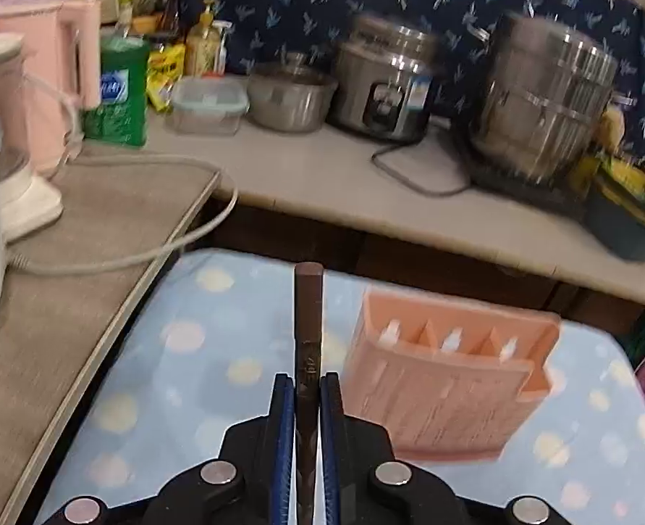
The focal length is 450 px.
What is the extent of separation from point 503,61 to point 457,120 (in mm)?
393

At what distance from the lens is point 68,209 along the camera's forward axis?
499 mm

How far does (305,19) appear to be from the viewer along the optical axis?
105.3 centimetres

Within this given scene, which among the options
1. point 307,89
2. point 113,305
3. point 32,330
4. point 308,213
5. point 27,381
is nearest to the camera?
point 27,381

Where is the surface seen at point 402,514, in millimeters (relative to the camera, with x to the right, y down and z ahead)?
(14, 41, 65)

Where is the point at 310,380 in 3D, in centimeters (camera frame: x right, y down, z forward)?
(-0.3, 3.0, 11.0)

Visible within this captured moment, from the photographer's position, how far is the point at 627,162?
898mm

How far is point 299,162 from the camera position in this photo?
2.580 feet

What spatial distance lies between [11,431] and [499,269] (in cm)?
78.8

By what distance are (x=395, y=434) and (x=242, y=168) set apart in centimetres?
50.9

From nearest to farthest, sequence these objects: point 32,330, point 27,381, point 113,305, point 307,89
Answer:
point 27,381, point 32,330, point 113,305, point 307,89

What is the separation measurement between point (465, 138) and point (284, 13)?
577 millimetres

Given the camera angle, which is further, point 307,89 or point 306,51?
point 306,51

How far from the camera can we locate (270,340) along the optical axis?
486 mm

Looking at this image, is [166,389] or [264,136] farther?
[264,136]

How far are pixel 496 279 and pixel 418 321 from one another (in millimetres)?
510

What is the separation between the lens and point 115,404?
0.375m

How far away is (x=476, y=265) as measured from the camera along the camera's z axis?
2.583 feet

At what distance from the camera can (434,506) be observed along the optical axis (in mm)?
61

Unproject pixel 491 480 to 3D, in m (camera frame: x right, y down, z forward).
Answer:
(0.170, 0.215, 0.384)

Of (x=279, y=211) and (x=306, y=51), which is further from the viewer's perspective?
(x=306, y=51)

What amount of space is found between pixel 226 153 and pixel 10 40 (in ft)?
1.449

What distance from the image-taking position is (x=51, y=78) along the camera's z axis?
0.489 metres
